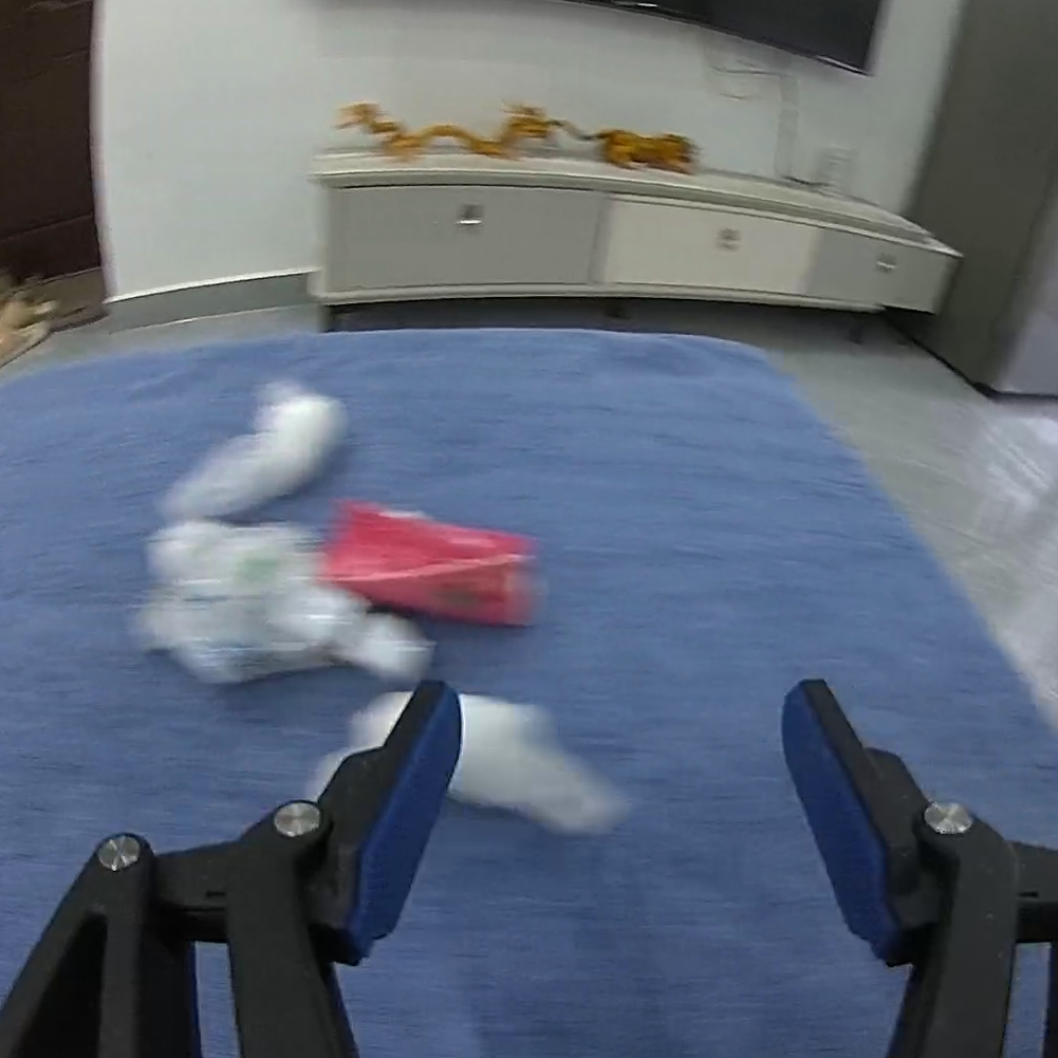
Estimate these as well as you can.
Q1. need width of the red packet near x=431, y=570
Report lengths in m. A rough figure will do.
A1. Approx. 0.03 metres.

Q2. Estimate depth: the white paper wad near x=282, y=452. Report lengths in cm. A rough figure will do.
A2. Approx. 26 centimetres.

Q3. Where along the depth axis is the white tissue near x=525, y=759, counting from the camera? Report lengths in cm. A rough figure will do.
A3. Approx. 18 centimetres.

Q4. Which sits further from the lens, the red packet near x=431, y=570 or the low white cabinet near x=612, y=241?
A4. The low white cabinet.

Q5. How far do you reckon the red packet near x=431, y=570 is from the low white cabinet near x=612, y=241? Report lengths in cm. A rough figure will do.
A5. Approx. 134 centimetres.

